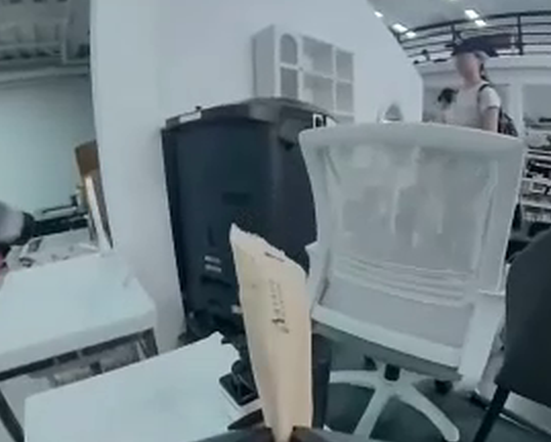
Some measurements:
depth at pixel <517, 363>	0.437 meters.
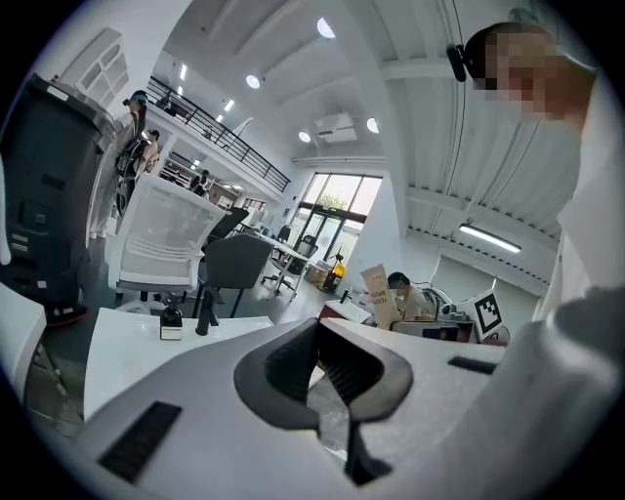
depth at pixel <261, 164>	5.284 meters.
